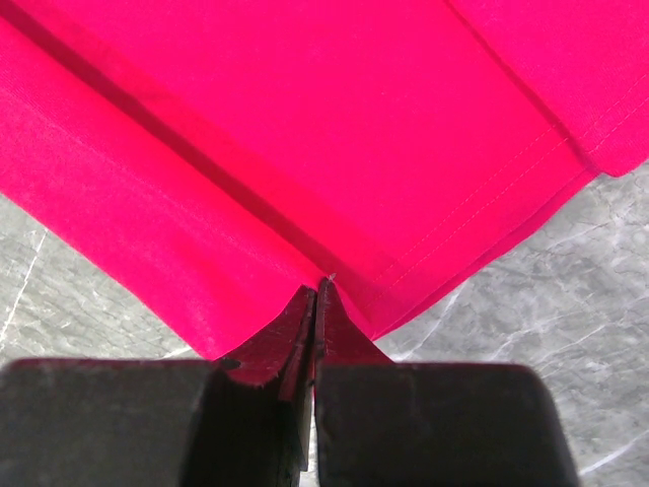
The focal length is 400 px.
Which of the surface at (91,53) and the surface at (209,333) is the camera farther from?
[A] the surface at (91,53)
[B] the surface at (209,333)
[B]
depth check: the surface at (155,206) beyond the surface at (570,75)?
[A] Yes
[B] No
[A]
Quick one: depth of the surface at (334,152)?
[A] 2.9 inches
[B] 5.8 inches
[B]
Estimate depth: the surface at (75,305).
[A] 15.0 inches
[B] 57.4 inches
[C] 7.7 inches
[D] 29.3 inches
[C]
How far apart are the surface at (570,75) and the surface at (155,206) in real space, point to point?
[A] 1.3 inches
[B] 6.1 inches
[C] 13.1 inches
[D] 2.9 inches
[B]
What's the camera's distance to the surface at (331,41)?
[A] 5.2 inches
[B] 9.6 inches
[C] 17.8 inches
[A]
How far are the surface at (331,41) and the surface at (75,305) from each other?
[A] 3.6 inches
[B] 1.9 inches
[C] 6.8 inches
[C]
